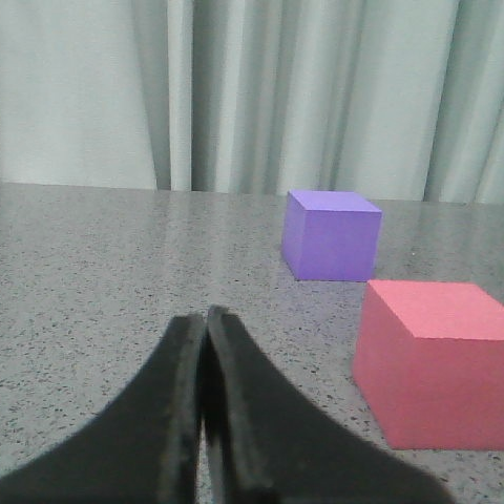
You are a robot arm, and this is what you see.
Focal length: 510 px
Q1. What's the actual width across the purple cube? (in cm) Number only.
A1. 8.1

